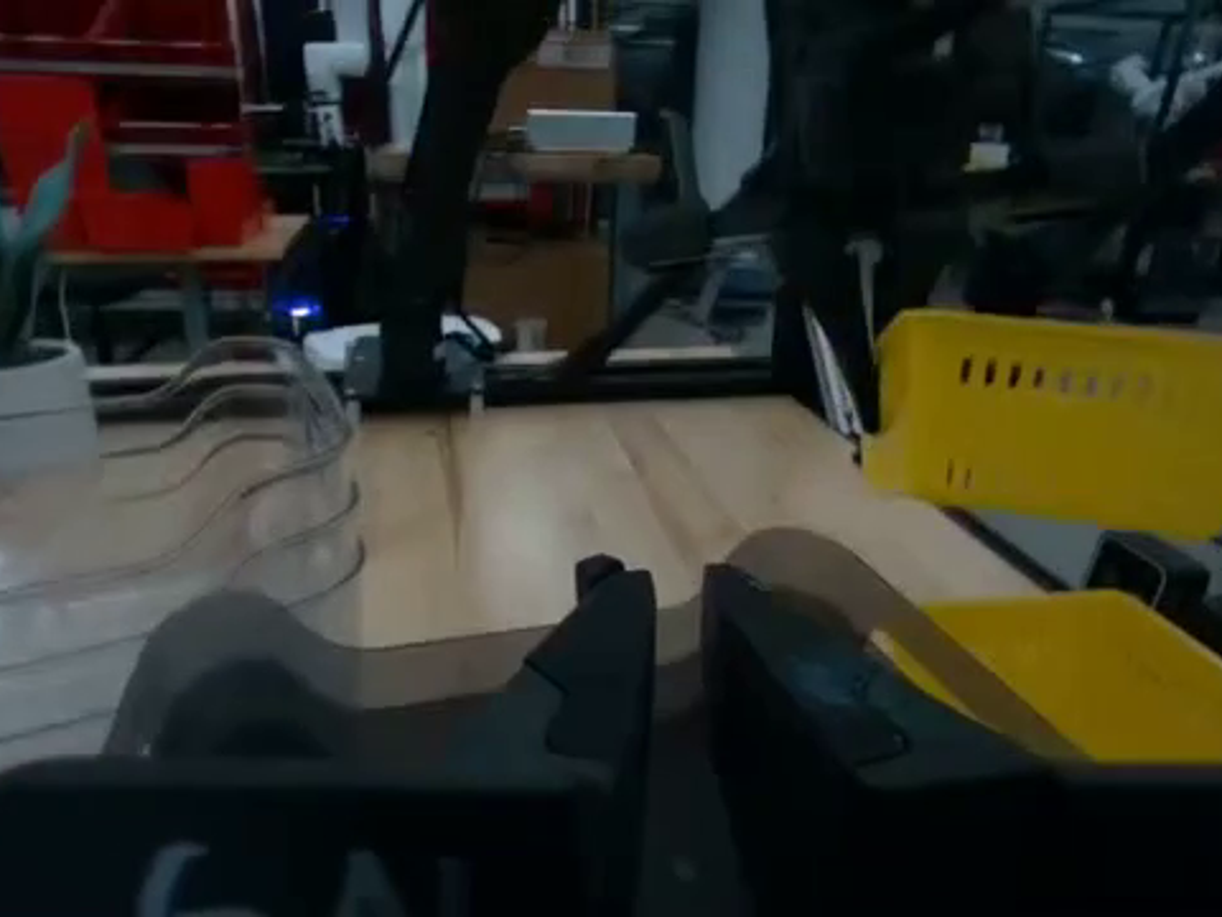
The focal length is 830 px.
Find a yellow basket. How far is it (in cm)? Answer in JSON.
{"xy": [1052, 419], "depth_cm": 26.3}
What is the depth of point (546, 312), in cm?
278.8
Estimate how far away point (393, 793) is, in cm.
3.4
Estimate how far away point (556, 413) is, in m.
0.774
